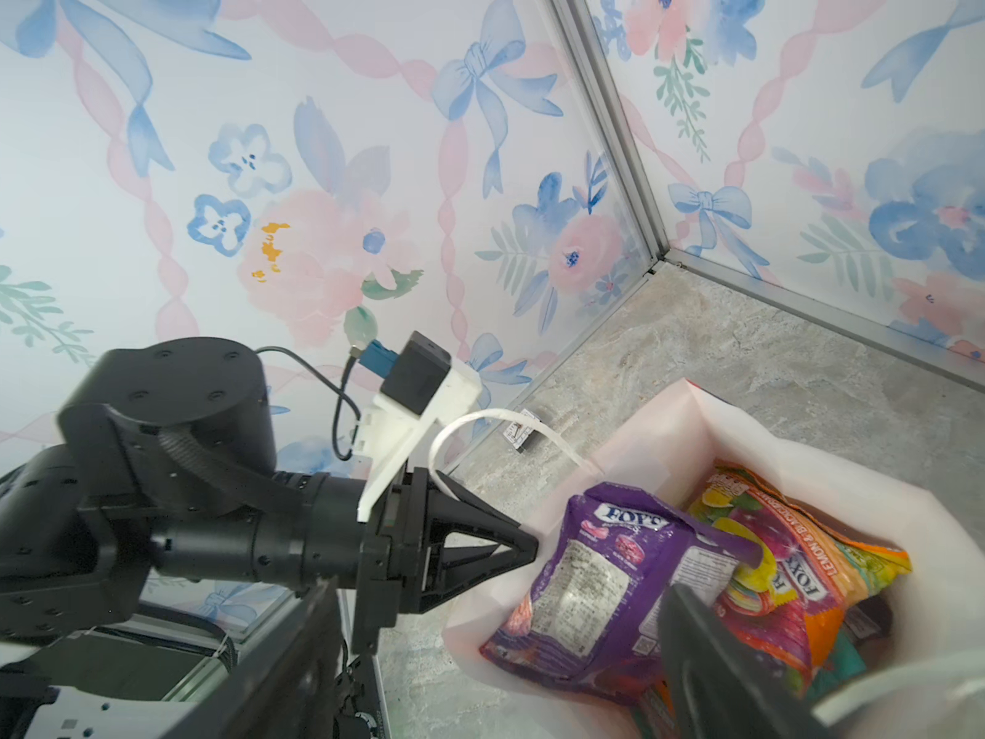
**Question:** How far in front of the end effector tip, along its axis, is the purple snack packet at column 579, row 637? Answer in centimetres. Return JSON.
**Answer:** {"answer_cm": 9.4}

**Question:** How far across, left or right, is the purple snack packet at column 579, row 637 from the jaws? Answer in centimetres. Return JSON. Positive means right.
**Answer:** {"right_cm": 5.0}

